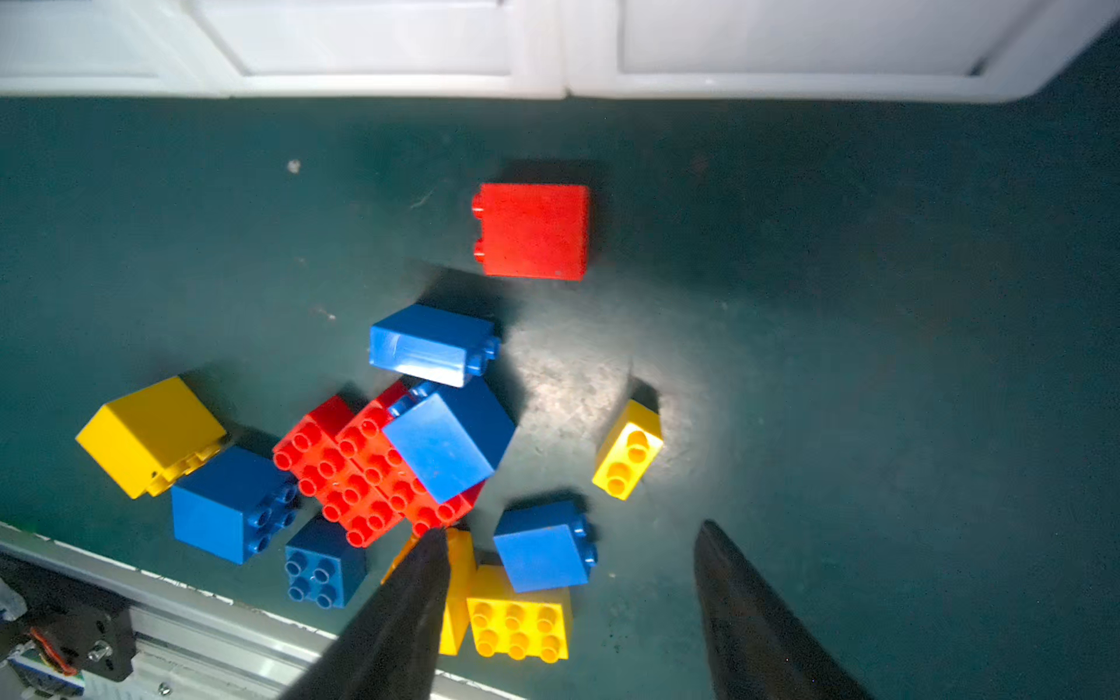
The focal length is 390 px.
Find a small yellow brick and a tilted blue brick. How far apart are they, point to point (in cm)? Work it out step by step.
Small yellow brick: at (627, 451), depth: about 15.3 cm
Tilted blue brick: at (445, 445), depth: about 15.5 cm
Offset in the image plane: about 7.2 cm
Depth offset = 15.5 - 15.3 = 0.2 cm
Total distance = sqrt(offset in the image plane^2 + depth offset^2) = sqrt(7.2^2 + 0.2^2) = 7.2 cm
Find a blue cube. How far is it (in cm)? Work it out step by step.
Location: (234, 503)
Opposite edges: (204, 465), (263, 549)
Apparent size = sqrt((263 - 204)^2 + (549 - 465)^2) = 103 px
Actual size: about 4.9 cm
Depth = focal length * actual size / apparent size = 390 * 4.9 / 103 = 18.6 cm
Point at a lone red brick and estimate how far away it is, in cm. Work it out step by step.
Location: (532, 231)
Opposite edges: (481, 228), (588, 233)
Apparent size = sqrt((588 - 481)^2 + (233 - 228)^2) = 107 px
Actual size: about 4.0 cm
Depth = focal length * actual size / apparent size = 390 * 4.0 / 107 = 14.6 cm
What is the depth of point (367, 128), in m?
0.158
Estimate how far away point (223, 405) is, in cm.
20.8
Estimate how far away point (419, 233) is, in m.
0.166
